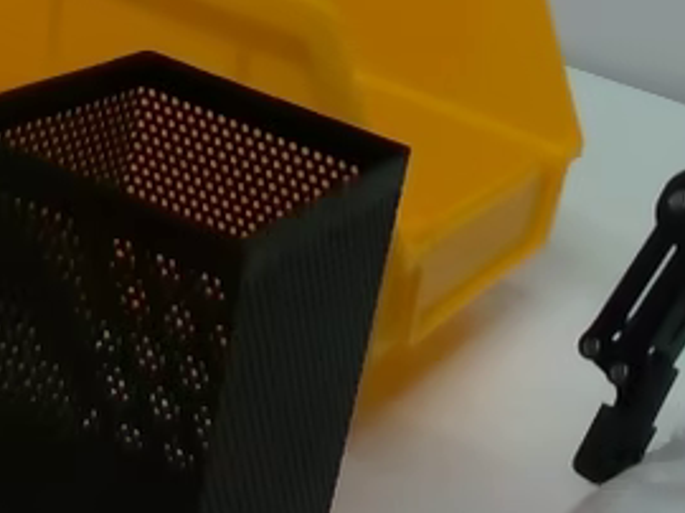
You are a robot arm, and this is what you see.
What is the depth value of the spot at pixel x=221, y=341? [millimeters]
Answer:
~293 millimeters
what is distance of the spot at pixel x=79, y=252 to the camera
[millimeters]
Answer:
~301 millimeters
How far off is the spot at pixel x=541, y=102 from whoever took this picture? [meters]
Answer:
~0.515 meters
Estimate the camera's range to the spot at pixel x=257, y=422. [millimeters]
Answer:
~319 millimeters
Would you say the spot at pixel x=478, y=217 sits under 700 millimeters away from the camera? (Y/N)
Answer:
Y
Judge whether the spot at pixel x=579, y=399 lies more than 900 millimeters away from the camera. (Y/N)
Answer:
N
